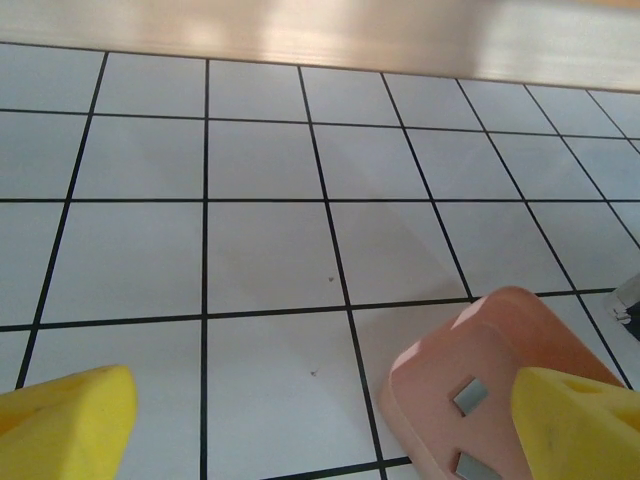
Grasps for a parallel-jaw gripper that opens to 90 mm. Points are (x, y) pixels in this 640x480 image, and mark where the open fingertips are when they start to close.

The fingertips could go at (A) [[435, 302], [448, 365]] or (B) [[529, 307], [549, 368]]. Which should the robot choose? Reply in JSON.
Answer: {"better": "A", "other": "finger_hits_object"}

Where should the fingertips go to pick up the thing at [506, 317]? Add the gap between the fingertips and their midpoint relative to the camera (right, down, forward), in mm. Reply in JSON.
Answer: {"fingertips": [[473, 279], [486, 352]], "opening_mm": 57, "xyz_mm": [116, 52, 282]}

